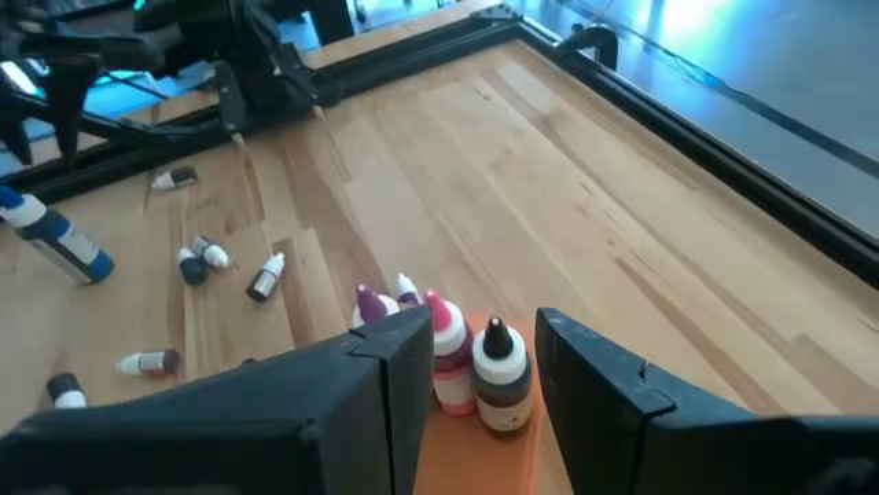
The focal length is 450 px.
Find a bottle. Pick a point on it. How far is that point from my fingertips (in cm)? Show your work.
Where the fingertips would meet: at (492, 324), depth ~ 10.9 cm
Bottle: at (41, 224), depth ~ 38.9 cm
Ahead = object depth - fingertip depth = 38.9 - 10.9 = 28.0 cm
Right of the fingertips ~ -37.0 cm
Down from the fingertips ~ -3.9 cm
Straight-line distance = sqrt(ahead**2 + right**2 + down**2) = sqrt(28.0**2 + (-37.0)**2 + (-3.9)**2) = 46.6 cm
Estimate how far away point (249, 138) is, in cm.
57.8
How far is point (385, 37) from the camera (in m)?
0.694
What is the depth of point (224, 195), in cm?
50.7
